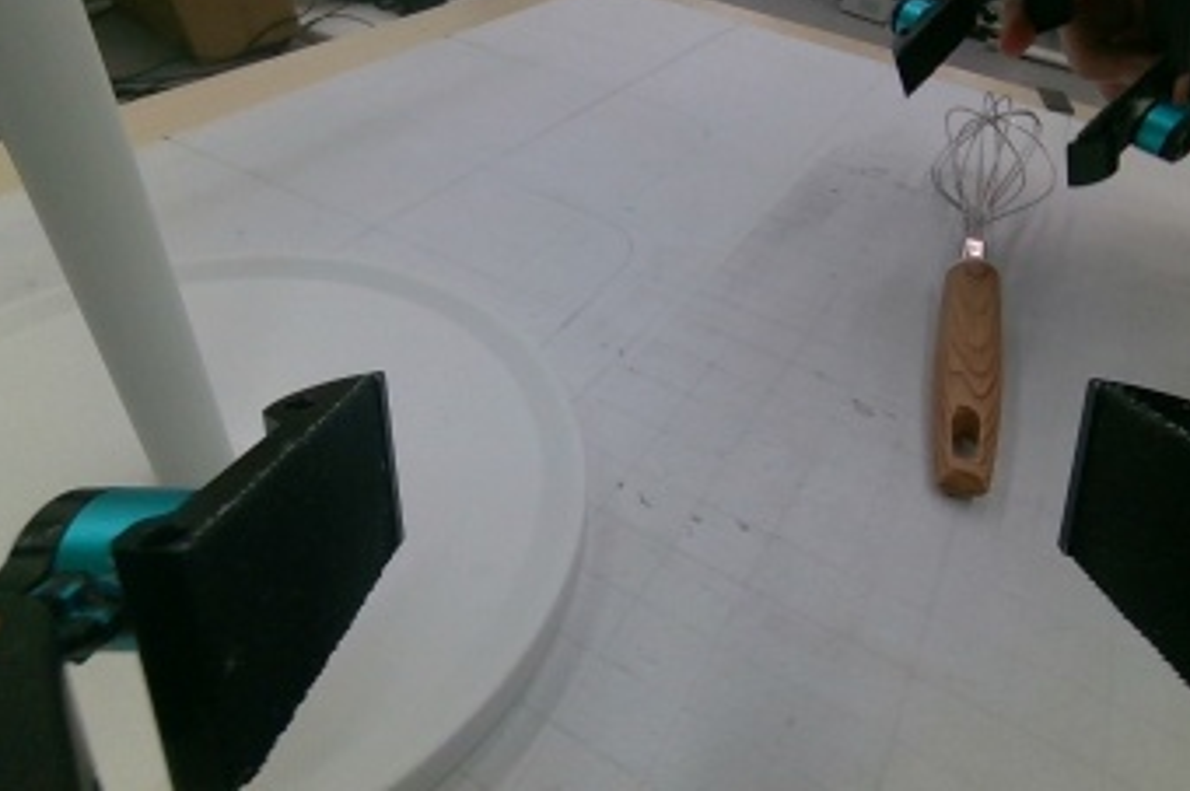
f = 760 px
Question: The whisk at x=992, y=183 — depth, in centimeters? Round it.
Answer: Depth: 43 centimeters.

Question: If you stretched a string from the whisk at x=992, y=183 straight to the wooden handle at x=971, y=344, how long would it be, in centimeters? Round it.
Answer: Approximately 19 centimeters.

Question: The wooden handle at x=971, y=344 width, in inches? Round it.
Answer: It measures about 1 inch.

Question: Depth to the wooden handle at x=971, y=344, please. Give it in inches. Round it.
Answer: It's roughly 11 inches from the lens.

